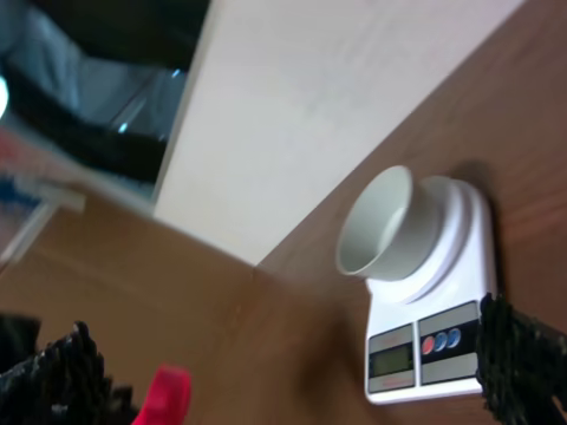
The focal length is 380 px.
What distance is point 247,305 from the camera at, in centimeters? 106.7 cm
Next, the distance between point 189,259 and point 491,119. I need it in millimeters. 911 mm
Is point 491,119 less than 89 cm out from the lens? Yep
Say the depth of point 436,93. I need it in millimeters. 589 mm
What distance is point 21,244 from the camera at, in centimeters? 95.6 cm
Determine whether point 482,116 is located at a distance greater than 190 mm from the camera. Yep
